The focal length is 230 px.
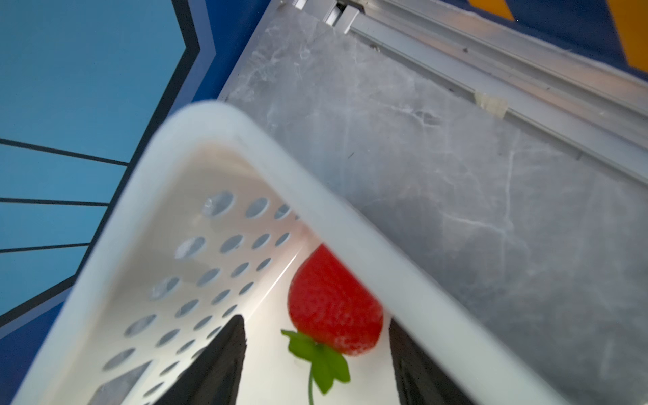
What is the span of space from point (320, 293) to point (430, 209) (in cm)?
6.3

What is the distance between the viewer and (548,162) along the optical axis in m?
0.09

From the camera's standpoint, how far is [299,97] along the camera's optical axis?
138 millimetres

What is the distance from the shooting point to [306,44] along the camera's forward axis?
139mm

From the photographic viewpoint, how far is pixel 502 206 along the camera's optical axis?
0.10m

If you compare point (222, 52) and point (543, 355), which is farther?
point (222, 52)

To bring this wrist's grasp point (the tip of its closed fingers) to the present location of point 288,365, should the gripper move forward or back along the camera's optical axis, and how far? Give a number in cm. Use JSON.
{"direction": "forward", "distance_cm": 2.7}

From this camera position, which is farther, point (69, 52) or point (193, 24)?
point (193, 24)

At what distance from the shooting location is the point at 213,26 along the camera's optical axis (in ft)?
0.51

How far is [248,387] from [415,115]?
0.17 metres

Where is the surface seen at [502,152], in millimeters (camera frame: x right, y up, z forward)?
(80, 18, 98)

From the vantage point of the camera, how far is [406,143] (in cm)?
11.4

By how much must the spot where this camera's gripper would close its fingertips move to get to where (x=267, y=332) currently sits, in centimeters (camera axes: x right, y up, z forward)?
(-2.9, -2.0, 3.2)

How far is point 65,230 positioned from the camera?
0.532ft

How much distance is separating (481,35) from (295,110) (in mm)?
119

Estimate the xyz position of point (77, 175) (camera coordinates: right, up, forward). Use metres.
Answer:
(-0.157, 0.014, 0.148)

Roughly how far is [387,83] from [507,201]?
7.6 cm

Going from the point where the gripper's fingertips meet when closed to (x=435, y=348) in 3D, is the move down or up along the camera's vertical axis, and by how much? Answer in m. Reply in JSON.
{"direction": "up", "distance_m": 0.018}

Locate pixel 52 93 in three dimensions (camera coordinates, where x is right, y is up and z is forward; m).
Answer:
(-0.141, 0.052, 0.120)

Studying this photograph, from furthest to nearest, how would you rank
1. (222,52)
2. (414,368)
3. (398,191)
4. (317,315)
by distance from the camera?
(222,52) → (398,191) → (317,315) → (414,368)

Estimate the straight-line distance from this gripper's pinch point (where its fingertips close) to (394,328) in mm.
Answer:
30

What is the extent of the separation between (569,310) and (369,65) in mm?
132

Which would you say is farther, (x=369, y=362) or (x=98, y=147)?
(x=98, y=147)

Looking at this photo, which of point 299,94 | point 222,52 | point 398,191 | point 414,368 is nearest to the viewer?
point 414,368

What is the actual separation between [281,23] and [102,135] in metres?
0.13

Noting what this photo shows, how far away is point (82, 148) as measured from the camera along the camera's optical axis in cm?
14.2

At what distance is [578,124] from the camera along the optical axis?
109mm
